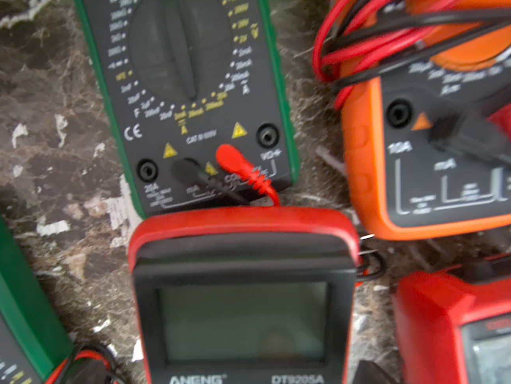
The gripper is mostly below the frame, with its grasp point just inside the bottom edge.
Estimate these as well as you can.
Q1. which closer to fingertip, the red-black multimeter at (243, 276) or the red multimeter at (505, 323)
A1. The red-black multimeter sits closer.

Q2. With 8 centimetres more along my pointing direction, would I still be short of the orange multimeter at (424, 190)? Return a boolean.
A2. False

Q3. need to line up on the orange multimeter at (424, 190), how much each way
A3. Roughly 7.5 centimetres right and 5.3 centimetres up.

